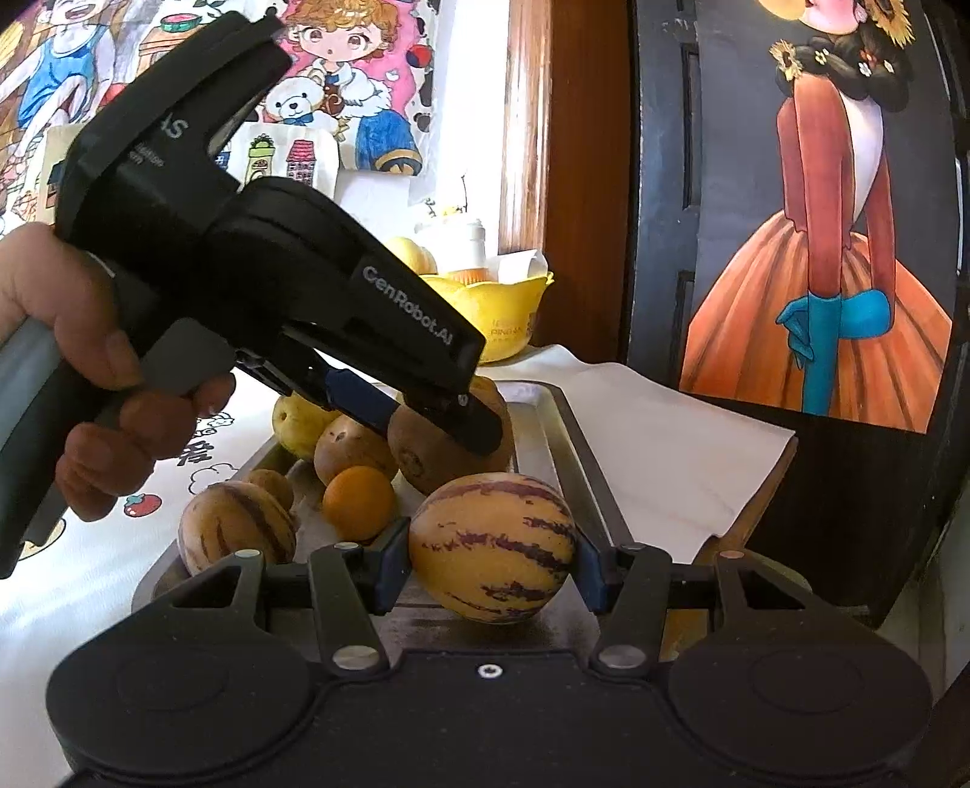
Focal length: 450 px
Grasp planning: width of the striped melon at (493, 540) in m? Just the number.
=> 0.043
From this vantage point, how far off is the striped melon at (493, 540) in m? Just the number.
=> 0.105
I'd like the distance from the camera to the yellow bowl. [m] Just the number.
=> 0.446
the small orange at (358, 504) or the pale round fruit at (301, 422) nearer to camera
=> small orange
